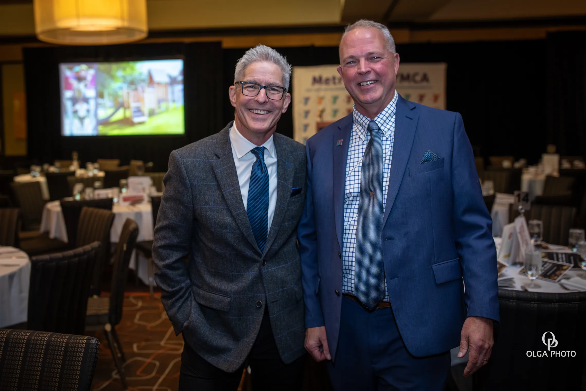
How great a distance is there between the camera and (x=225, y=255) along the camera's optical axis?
5.01 ft

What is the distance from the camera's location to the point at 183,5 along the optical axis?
9.91 m

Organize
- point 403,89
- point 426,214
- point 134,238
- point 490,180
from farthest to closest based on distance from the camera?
point 403,89 > point 490,180 > point 134,238 > point 426,214

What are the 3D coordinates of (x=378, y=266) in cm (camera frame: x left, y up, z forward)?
(-27, -22, 152)

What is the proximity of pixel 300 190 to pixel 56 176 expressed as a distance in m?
5.29

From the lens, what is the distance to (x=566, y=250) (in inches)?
113

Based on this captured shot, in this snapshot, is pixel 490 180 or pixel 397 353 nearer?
pixel 397 353

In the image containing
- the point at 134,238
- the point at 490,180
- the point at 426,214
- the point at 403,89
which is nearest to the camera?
the point at 426,214

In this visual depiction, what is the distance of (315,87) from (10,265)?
25.3 feet

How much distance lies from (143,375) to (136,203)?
2.34 metres

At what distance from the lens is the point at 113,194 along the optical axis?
17.9 ft

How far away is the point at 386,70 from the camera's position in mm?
1570

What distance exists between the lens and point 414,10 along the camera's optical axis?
853cm

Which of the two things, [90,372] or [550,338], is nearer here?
[90,372]

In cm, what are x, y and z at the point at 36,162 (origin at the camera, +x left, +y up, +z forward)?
(535, 69, 1006)

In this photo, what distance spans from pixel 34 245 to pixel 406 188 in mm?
4221

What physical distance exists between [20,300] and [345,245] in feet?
6.30

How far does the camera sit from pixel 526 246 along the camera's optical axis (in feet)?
8.10

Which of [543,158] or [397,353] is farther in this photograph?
[543,158]

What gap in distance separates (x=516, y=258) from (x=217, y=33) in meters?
8.90

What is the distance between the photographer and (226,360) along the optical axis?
152 centimetres

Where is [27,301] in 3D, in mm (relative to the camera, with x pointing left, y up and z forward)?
(1350, -540, 2449)

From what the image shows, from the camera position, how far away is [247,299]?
60.1 inches
